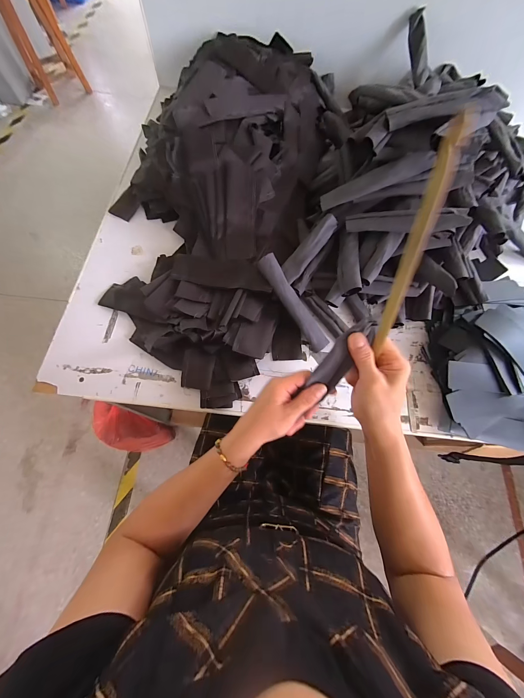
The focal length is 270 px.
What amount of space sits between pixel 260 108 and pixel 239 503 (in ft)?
2.553

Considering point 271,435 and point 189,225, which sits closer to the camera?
point 271,435

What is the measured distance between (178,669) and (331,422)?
0.322 m

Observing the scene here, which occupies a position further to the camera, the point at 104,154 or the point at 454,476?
the point at 104,154

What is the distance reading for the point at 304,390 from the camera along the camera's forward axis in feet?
1.126

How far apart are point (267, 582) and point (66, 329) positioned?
1.586ft

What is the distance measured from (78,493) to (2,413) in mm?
470

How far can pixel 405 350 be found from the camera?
19.41 inches

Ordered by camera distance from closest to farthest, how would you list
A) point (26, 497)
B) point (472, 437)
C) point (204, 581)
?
point (204, 581), point (472, 437), point (26, 497)

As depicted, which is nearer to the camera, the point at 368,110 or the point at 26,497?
the point at 368,110

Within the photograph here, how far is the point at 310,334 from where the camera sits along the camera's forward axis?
0.463 metres

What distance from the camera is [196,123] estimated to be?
53.4cm

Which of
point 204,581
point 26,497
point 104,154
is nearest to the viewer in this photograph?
point 204,581

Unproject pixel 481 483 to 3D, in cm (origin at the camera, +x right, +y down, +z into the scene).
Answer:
(93.6, 57.4, 113.4)

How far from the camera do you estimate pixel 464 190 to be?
0.446 metres

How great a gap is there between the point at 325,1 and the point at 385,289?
745 mm

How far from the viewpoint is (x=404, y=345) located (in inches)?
19.58

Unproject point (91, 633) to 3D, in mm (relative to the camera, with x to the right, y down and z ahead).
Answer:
(-135, 224, 210)

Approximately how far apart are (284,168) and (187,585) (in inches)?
25.40

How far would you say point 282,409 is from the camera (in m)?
0.331

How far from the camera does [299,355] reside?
18.68 inches

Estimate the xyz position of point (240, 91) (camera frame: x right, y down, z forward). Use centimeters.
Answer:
(-4.5, -53.7, 55.5)

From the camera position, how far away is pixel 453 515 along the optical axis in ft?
3.456
